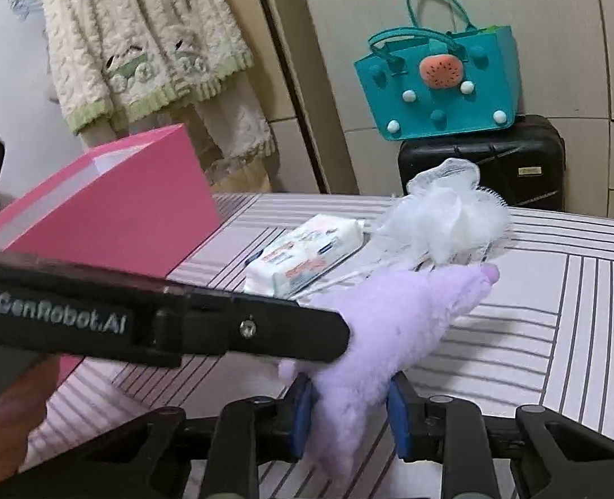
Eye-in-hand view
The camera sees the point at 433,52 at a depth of 0.715 m.
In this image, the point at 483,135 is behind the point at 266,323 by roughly 0.656 m.
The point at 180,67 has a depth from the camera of 1.035 m.
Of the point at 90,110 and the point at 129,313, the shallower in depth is the point at 129,313.
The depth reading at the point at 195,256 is 0.380 m.
